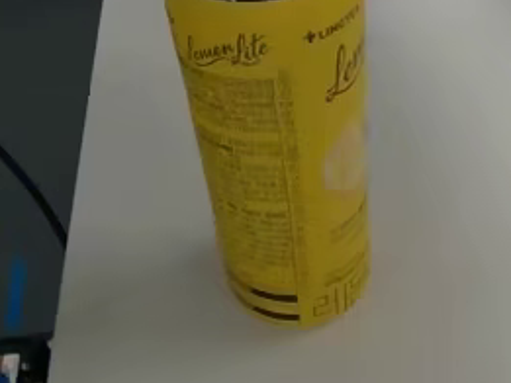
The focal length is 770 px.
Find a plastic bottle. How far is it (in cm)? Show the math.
Location: (273, 71)
Edge pixels: (178, 59), (362, 54)
Apparent span = √((362 − 178)² + (59 − 54)²) = 184 px
Physical span ≈ 5.7 cm
Depth = focal length × physical span ÷ apparent span = 770 × 5.7 ÷ 184 = 23.9 cm
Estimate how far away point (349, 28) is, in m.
0.231
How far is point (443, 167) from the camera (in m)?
0.385
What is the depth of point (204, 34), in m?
0.224
